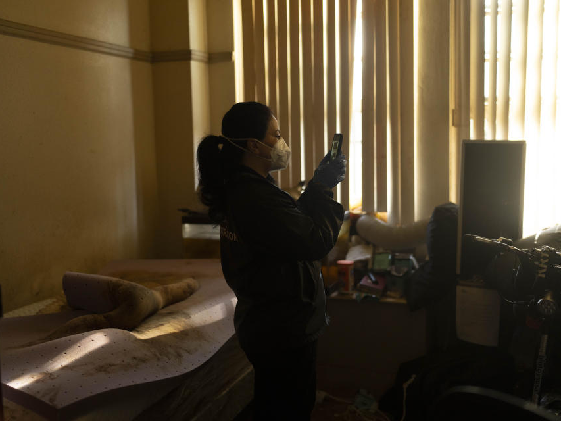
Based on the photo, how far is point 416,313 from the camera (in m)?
2.77

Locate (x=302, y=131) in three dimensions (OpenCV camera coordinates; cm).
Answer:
(14, -49, 342)

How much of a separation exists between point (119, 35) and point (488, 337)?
2.56 meters

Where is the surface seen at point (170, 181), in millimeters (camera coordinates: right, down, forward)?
(-720, -186, 3610)

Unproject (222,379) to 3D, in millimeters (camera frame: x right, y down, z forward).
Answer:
(-235, 684, 2248)

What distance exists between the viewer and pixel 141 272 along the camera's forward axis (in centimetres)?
276

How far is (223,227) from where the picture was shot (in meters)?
1.79

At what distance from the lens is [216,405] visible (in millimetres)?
2160

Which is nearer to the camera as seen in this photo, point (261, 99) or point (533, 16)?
point (533, 16)

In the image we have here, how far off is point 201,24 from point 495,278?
7.68 ft

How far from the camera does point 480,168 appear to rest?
252cm

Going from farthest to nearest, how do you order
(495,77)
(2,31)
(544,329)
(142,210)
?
(142,210) → (495,77) → (2,31) → (544,329)

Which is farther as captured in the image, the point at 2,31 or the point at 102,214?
the point at 102,214

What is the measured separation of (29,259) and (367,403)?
180 cm

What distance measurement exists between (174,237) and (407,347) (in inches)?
65.0

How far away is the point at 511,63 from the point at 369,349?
5.52ft

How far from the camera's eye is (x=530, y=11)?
2885 mm

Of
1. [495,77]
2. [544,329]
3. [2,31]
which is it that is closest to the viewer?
[544,329]

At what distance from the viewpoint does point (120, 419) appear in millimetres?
1604

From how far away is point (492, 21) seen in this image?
2.94 metres

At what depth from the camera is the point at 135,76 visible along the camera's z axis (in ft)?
11.1

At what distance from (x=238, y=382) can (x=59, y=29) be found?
1.95m

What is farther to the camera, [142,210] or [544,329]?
[142,210]
